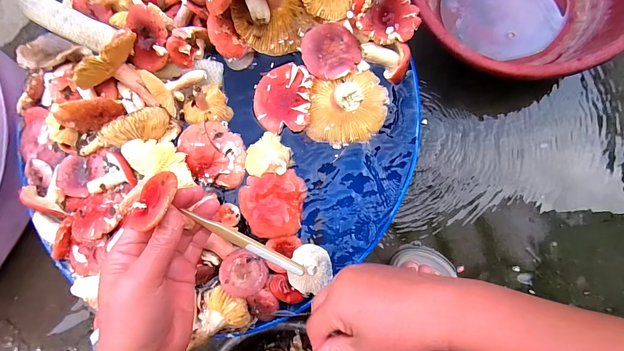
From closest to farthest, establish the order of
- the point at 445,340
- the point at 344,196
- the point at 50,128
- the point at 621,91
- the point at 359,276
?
the point at 445,340 → the point at 359,276 → the point at 344,196 → the point at 50,128 → the point at 621,91

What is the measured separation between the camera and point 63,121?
15.66 inches

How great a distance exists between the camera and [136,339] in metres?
0.225

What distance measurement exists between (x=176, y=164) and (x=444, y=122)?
1.515 feet

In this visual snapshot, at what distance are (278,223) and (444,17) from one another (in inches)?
19.88

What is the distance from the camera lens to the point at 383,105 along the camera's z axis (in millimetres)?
379

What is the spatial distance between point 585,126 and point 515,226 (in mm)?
204

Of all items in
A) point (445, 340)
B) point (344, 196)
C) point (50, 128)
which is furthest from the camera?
point (50, 128)

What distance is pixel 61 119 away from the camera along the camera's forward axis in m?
0.395

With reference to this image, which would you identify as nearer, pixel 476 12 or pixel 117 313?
pixel 117 313

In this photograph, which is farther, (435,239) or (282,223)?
(435,239)

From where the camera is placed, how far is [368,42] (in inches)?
14.87

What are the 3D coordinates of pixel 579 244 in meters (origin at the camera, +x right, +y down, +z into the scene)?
(0.458, 0.118, 0.518)

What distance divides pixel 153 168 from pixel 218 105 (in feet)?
0.384

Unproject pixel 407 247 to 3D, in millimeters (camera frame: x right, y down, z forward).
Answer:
(174, 132, 554)

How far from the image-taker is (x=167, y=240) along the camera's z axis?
0.820 ft

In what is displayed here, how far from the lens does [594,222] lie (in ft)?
1.691

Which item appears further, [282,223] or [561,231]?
[561,231]

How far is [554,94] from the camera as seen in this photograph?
52.7 centimetres

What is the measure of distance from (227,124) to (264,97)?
6.2cm

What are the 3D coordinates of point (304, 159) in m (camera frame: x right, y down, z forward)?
(-0.010, -0.021, 0.391)

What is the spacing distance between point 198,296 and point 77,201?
0.218m

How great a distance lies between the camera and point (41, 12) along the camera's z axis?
17.57 inches
